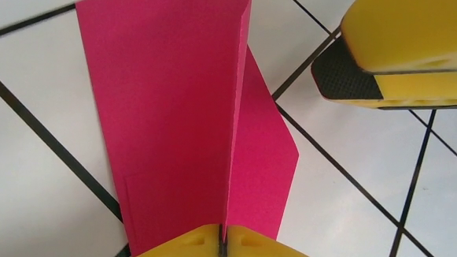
Input: which direction should the robot hand go, and how much, to face the paper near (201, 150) straight on
Output: left 0.4 inches, then up 0.1 inches
Input: In the direction the gripper is pointing, how far off is the paper?
Output: 2.0 inches
